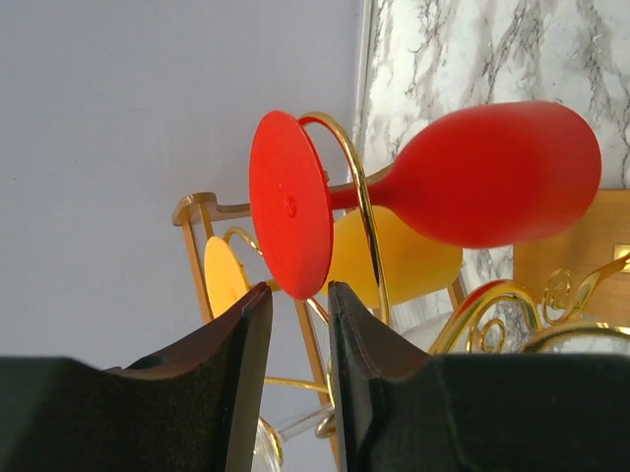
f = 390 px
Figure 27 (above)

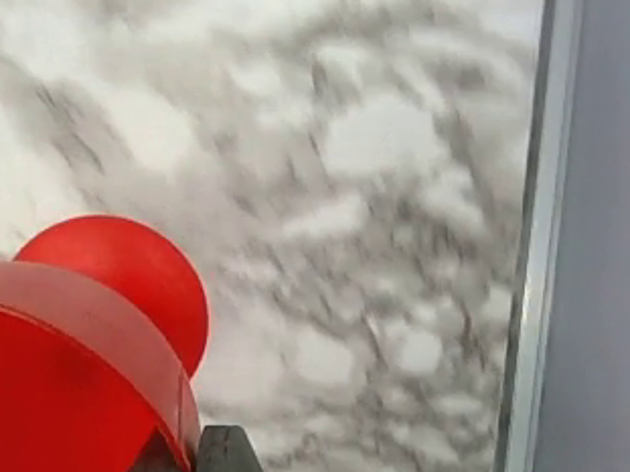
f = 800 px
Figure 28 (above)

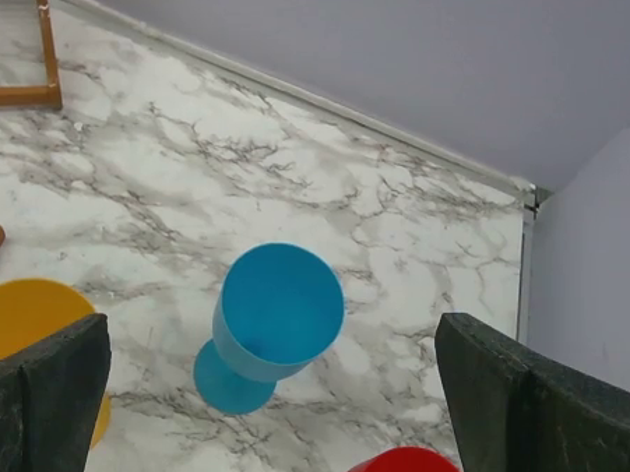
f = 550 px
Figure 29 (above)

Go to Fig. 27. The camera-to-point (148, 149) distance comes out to 19 in.
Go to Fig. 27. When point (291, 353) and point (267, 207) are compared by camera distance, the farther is point (291, 353).
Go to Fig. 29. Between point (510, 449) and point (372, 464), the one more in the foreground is point (510, 449).
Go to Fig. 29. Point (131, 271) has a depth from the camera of 20 in.
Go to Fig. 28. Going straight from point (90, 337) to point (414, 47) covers 11 in.
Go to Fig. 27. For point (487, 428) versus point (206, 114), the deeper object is point (206, 114).
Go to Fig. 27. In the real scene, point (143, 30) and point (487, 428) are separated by 21 in, point to point.
